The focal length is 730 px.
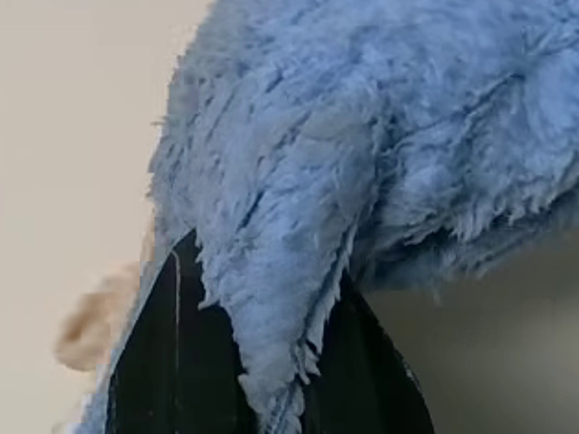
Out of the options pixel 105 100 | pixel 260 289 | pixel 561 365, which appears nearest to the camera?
pixel 260 289

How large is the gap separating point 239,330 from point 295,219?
0.016m

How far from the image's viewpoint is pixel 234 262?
9.6 centimetres

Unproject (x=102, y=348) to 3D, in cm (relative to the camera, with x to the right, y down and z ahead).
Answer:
(-5.0, 3.5, 19.0)

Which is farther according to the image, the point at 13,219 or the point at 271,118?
the point at 13,219

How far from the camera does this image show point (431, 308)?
0.186m

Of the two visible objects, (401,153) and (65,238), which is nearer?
(401,153)

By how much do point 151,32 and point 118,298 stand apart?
0.091 meters

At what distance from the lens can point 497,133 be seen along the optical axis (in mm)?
102

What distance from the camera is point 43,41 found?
0.239 meters

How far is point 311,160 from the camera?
0.306 feet

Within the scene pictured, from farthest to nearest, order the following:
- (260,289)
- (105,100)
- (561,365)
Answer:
1. (105,100)
2. (561,365)
3. (260,289)

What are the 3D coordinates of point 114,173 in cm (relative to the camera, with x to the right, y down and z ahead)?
(-5.2, -1.3, 21.2)

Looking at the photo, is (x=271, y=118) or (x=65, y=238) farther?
(x=65, y=238)

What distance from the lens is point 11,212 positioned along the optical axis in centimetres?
21.3

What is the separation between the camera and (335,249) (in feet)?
0.312

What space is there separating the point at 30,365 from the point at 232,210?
0.394 feet

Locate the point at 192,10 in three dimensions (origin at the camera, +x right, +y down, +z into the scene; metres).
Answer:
(-0.032, -0.067, 0.233)

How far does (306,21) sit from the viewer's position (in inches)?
4.22

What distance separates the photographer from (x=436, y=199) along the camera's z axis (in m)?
0.099

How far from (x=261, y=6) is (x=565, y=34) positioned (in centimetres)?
4.3

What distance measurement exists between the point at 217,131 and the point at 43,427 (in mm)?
115
